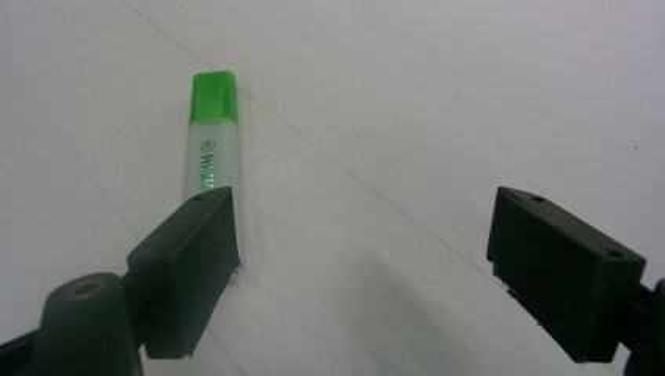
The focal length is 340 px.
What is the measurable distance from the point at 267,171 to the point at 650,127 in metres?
0.218

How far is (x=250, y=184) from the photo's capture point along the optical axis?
0.170 metres

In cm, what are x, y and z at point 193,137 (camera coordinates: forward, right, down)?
(16.8, -6.8, -2.5)

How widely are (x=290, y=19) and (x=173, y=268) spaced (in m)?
0.229

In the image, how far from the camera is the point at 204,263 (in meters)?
0.078

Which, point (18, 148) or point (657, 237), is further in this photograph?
point (18, 148)

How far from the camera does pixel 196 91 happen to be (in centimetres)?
18.5

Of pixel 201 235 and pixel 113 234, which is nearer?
pixel 201 235

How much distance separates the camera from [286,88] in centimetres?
20.8

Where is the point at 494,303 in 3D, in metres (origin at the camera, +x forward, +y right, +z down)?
(0.140, 0.067, 0.048)

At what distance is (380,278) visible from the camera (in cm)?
14.6

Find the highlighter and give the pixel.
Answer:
(209, 133)

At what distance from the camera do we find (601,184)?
6.81 inches

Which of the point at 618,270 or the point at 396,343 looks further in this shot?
the point at 396,343

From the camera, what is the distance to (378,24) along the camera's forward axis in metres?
0.245

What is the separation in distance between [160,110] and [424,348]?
0.184 metres

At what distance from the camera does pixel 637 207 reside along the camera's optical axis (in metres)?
0.166

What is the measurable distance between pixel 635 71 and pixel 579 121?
70mm
